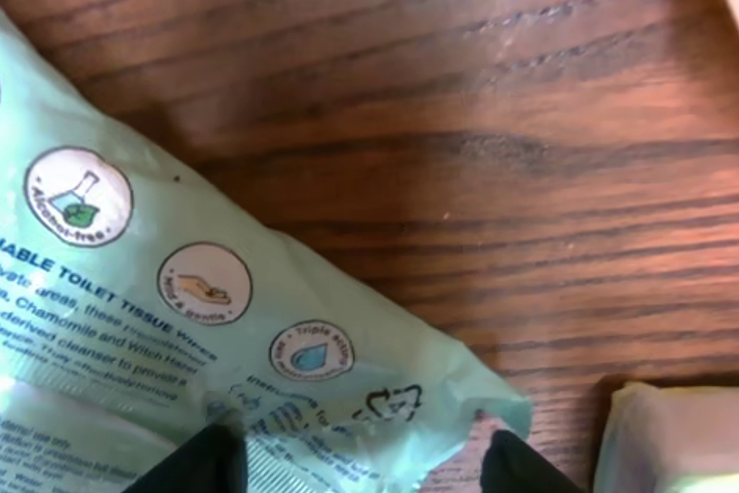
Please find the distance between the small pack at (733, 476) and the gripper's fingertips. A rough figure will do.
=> 0.06 m
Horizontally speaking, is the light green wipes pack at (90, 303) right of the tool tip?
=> No
